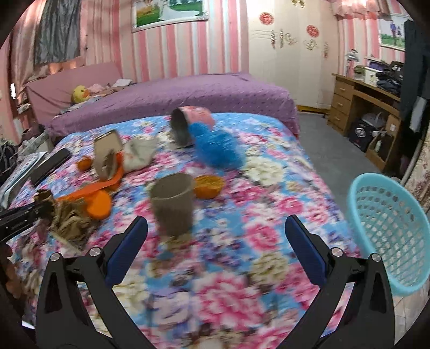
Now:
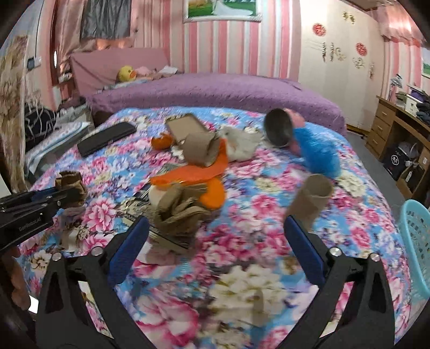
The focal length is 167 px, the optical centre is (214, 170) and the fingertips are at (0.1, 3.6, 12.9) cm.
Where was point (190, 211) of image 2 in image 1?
[69, 220]
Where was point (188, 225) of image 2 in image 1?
[72, 231]
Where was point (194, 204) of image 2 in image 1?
[75, 214]
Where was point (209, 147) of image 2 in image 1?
[109, 162]
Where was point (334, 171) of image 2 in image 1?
[237, 161]
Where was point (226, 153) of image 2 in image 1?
[122, 165]
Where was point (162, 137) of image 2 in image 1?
[82, 159]
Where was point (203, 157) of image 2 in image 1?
[103, 172]
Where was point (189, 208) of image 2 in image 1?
[69, 218]
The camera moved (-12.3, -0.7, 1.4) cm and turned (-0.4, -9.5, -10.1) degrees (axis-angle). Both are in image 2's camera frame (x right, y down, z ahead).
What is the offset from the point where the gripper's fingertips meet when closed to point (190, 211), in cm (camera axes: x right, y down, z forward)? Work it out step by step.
Match in image 1: (69, 220)
Lens distortion: too large to triangulate
Depth ≈ 13.6 cm
Right of the camera ≈ -2.1 cm
Down from the camera ≈ 3.4 cm
From the fingertips = (right, down, depth) - fingertips = (-2.1, 3.4, 13.6) - (0.1, 3.6, 12.9) = (-2.2, -0.2, 0.7) cm
Between the fingers? maybe
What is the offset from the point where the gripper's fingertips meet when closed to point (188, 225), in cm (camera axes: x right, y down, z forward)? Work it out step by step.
Match in image 1: (72, 231)
Lens distortion: too large to triangulate
Depth ≈ 13.6 cm
Right of the camera ≈ -2.3 cm
Down from the camera ≈ 4.6 cm
From the fingertips = (right, down, depth) - fingertips = (-2.3, 4.6, 13.6) - (0.1, 3.6, 12.9) = (-2.4, 1.0, 0.7) cm
Between the fingers? maybe
